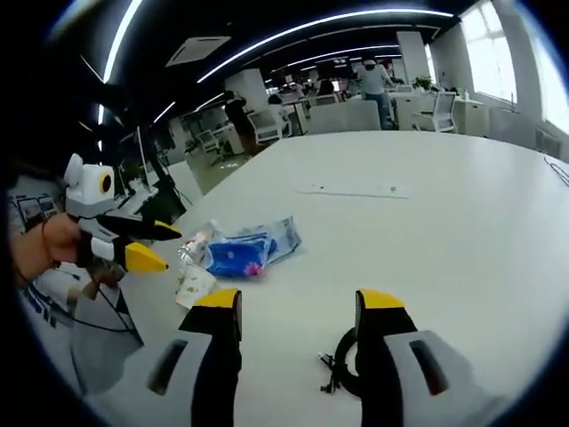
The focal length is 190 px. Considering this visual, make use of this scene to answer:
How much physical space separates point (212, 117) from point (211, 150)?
1.319 metres

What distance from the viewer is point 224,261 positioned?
35.4cm

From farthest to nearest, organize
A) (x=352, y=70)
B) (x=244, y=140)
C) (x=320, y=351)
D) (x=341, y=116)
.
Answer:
(x=244, y=140), (x=352, y=70), (x=341, y=116), (x=320, y=351)

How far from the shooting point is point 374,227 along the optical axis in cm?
35.3

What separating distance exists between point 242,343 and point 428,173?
23.78 inches

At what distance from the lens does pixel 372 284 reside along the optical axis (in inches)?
10.12

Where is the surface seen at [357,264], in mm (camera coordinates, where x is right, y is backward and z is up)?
(108, -296, -98)

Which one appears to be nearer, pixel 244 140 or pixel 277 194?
pixel 277 194

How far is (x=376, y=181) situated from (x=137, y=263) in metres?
0.540

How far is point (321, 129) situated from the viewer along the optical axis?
1114 millimetres

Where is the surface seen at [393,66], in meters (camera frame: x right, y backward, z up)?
(2.792, -3.620, 3.970)

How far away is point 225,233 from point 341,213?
0.995 feet

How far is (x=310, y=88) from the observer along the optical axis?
3244 mm

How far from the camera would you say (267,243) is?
1.117ft

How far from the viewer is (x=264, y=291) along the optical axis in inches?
11.86

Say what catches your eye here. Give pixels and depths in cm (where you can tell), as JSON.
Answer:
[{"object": "packet", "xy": [244, 252], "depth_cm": 35.2}, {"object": "sachet", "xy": [194, 285], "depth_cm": 28.0}, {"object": "cable", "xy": [342, 369]}, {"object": "strip", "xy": [356, 189], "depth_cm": 47.8}]

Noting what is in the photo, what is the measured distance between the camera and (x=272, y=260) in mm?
345

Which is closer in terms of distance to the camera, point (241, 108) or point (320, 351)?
point (320, 351)
